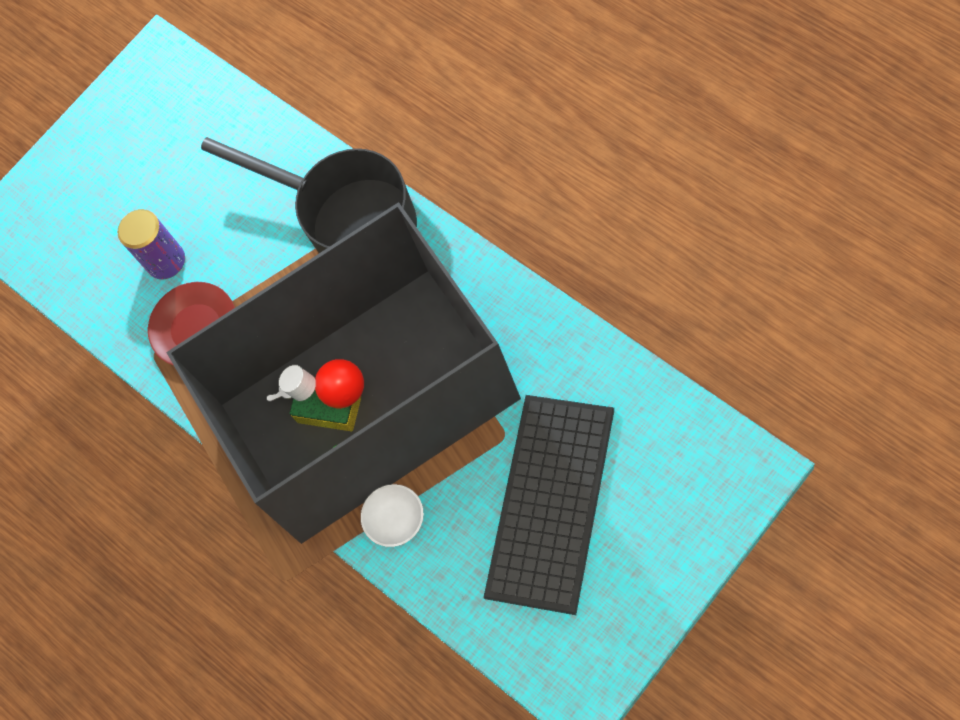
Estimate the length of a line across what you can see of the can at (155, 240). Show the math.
True size ≈ 6.5 cm
Endpoints: (135, 258), (167, 230)
Size in the image = √((167 − 135)² + (258 − 230)²) = 43 px
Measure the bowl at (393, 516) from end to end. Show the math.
True size ≈ 8.7 cm
Endpoints: (361, 516), (422, 516)
Size in the image = 422 − 361 = 61 px
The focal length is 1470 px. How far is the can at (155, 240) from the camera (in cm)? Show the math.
Depth = focal length × true size ÷ size in the image = 1470 × 6.5 ÷ 43 = 222.2 cm
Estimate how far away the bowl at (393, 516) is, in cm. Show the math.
Depth = focal length × true size ÷ size in the image = 1470 × 8.7 ÷ 61 = 209.7 cm
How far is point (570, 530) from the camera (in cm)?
204.3
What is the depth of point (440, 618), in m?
2.04
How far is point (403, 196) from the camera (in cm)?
228.6
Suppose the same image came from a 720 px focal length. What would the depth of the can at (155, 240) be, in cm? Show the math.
Depth = focal length × true size ÷ size in the image = 720 × 6.5 ÷ 43 = 108.8 cm
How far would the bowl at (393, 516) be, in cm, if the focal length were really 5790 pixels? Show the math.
Depth = focal length × true size ÷ size in the image = 5790 × 8.7 ÷ 61 = 825.8 cm
